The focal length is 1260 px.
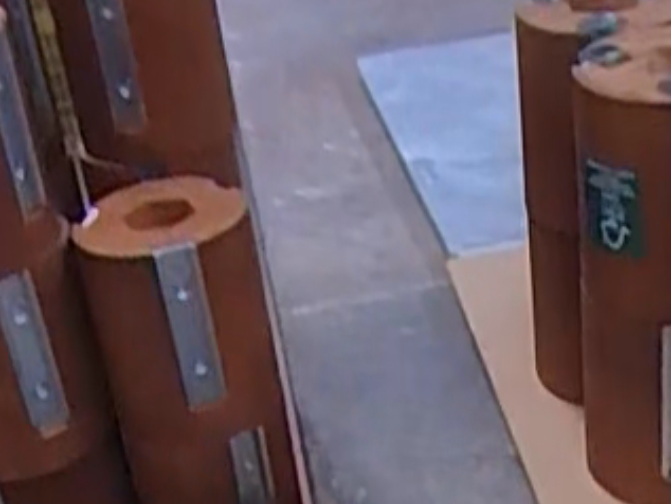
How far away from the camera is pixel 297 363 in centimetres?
75.4

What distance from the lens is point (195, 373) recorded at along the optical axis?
22.34 inches

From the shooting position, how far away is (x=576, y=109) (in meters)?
0.518

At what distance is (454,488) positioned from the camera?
0.627 metres

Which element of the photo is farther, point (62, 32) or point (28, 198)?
point (62, 32)

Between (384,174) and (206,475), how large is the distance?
1.402 ft

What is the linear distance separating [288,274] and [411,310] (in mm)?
105

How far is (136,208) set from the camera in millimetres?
610

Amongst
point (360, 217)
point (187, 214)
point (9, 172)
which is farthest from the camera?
point (360, 217)

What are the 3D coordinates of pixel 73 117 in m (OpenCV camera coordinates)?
(-0.129, -0.066, 0.630)

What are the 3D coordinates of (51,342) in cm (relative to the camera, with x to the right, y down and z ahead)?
(-12.4, 4.0, 56.0)

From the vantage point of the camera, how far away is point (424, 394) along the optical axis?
0.700m

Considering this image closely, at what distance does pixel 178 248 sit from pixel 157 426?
98 millimetres

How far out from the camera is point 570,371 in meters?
0.622

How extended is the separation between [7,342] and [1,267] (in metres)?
0.036

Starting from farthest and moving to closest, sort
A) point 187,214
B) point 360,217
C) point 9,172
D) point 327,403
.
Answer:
point 360,217, point 327,403, point 187,214, point 9,172

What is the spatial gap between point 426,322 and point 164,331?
244 millimetres

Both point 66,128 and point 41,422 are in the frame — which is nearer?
point 41,422

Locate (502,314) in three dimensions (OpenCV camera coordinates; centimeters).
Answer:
(9.9, 3.7, 74.3)

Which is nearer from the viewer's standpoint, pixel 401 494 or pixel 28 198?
pixel 28 198

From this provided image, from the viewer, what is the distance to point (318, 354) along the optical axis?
0.751 metres

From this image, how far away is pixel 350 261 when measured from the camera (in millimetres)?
870

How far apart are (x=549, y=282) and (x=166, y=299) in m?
0.186
